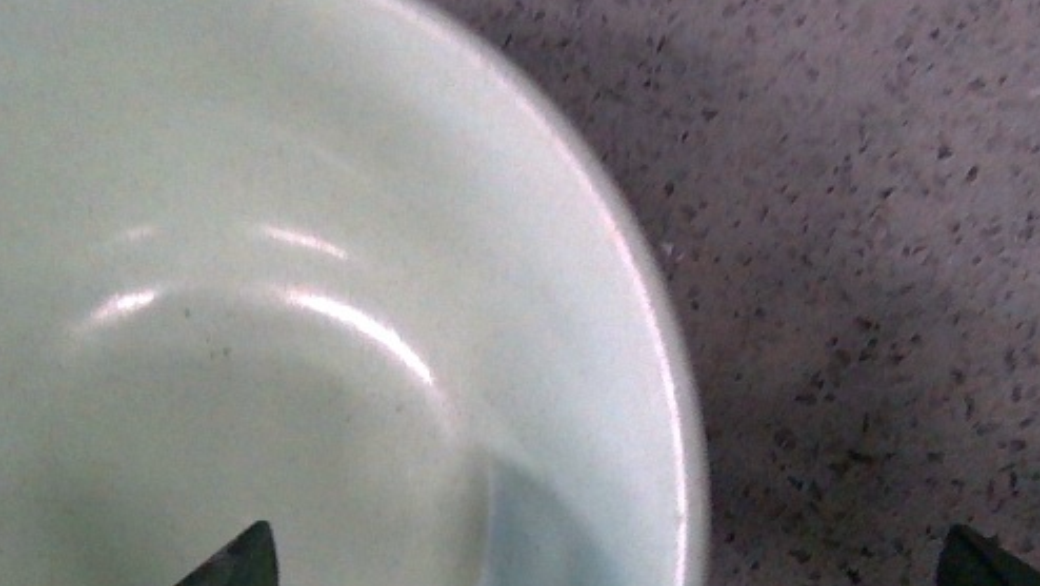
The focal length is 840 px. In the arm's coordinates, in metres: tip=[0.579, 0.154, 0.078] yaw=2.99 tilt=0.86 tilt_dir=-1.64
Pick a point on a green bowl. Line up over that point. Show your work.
Green bowl: pixel (228, 369)
Spot straight below the gripper: (589, 553)
Offset right in the image ≈ -0.058 m
Offset up in the image ≈ 0.030 m
Image right, in the arm's axes = (cos(yaw), sin(yaw)) = (cos(2.99), sin(2.99)) = (-0.989, 0.151)
Image up, in the arm's axes = (-sin(yaw), cos(yaw)) = (-0.151, -0.989)
Move = offset right × image right + offset up × image up = -0.058 × (-0.989, 0.151) + 0.030 × (-0.151, -0.989) = (0.053, -0.038) m
Goal = tip + move = (0.579, 0.154) + (0.053, -0.038) = (0.632, 0.116) m
Distance to move = √(0.053² + (-0.038)²) = 0.065 m
Lined up to begin with (within 0.02 m)? 0.065 ≥ 0.02, so no
